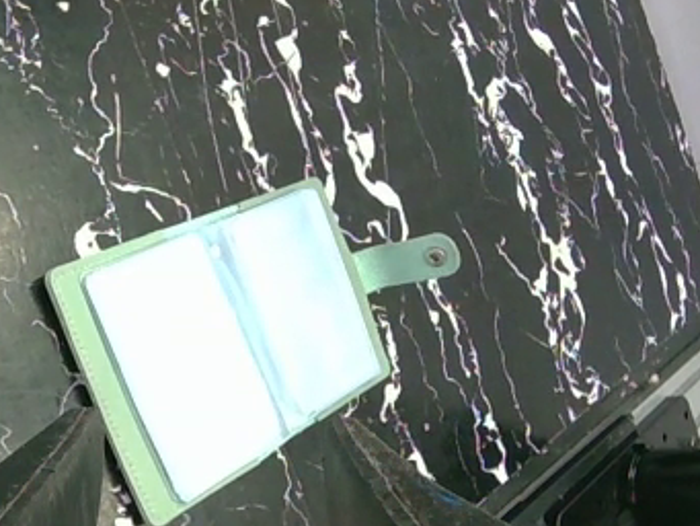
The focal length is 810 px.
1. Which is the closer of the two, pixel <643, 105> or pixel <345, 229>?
Pixel <345, 229>
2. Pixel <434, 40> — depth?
19.6 in
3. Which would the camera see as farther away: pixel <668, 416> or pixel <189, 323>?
Pixel <668, 416>
